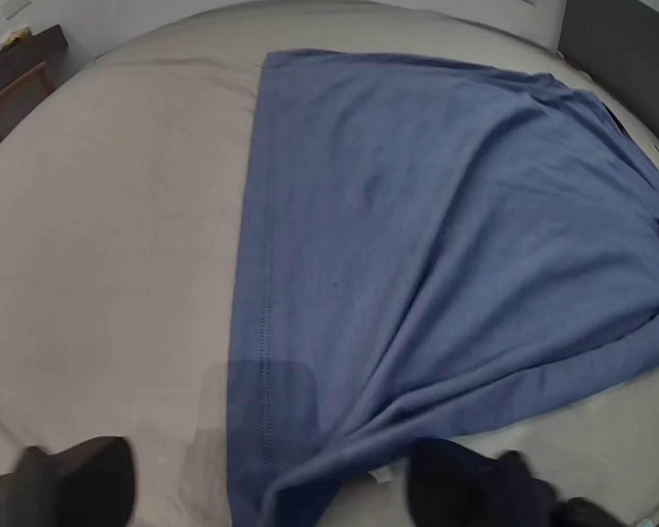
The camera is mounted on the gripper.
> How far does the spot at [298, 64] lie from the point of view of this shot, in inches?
Approximately 13.9 in.
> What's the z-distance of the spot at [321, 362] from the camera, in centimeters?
About 12.6 cm.
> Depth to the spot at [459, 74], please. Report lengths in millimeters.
Looks like 372 mm.
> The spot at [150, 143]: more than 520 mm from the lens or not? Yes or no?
no
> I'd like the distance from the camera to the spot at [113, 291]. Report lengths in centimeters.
It's roughly 14.5 cm from the lens.
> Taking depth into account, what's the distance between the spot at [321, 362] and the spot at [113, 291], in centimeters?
About 12.9 cm apart.
